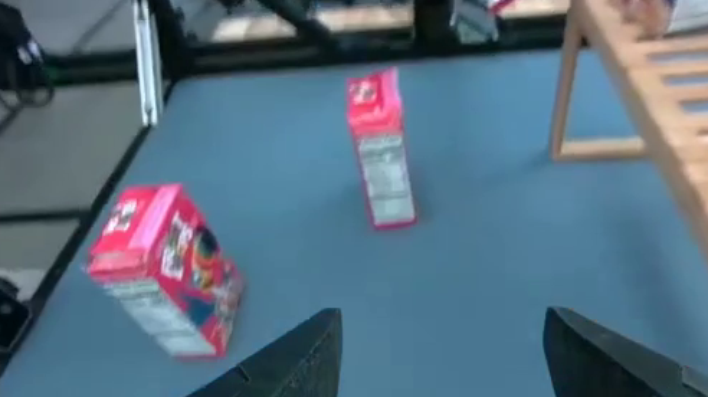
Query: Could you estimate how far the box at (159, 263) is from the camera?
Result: 292 mm.
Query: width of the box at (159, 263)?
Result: My estimate is 79 mm.
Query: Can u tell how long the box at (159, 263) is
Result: close to 124 mm
